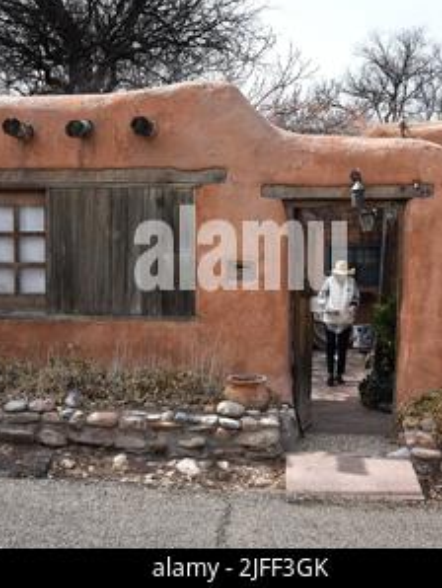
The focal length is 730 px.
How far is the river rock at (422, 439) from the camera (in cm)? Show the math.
Opposite edges: (402, 437), (435, 440)
Actual size ≈ 30.1 cm
Size in the image = √((435 − 402)² + (440 − 437)²) = 33 px
Depth = focal length × actual size / size in the image = 730 × 30.1 / 33 = 665.8 cm
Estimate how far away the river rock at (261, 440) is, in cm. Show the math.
Opposite edges: (236, 438), (279, 438)
Actual size ≈ 38.2 cm
Size in the image = 279 − 236 = 43 px
Depth = focal length × actual size / size in the image = 730 × 38.2 / 43 = 648.5 cm
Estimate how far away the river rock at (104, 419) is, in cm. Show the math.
Opposite edges: (86, 419), (118, 419)
Actual size ≈ 29.4 cm
Size in the image = 118 − 86 = 32 px
Depth = focal length × actual size / size in the image = 730 × 29.4 / 32 = 670.7 cm
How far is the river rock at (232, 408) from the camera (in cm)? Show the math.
Opposite edges: (216, 406), (245, 412)
Actual size ≈ 27.0 cm
Size in the image = √((245 − 216)² + (412 − 406)²) = 30 px
Depth = focal length × actual size / size in the image = 730 × 27.0 / 30 = 657.0 cm
